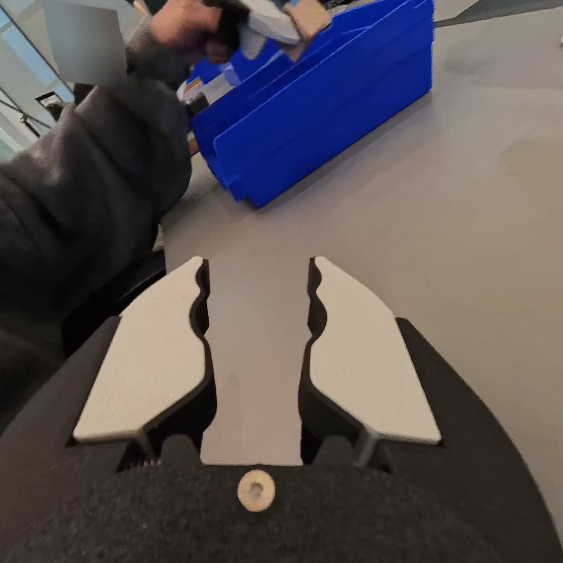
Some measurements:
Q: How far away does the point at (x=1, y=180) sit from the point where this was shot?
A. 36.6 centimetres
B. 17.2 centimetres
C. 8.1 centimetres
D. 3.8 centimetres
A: A. 36.6 centimetres
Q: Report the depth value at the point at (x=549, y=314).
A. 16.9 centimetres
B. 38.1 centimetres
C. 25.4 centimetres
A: A. 16.9 centimetres
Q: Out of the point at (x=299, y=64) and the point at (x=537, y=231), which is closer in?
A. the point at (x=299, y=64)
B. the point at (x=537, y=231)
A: B. the point at (x=537, y=231)
